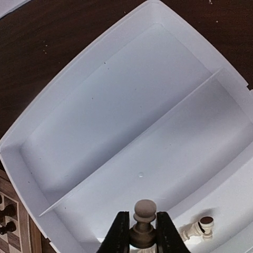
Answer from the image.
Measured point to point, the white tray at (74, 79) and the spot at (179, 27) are 13 centimetres apart.
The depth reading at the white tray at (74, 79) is 19 centimetres.
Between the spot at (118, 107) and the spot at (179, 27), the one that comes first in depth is the spot at (179, 27).
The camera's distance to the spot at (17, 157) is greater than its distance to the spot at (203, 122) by 4 centimetres.
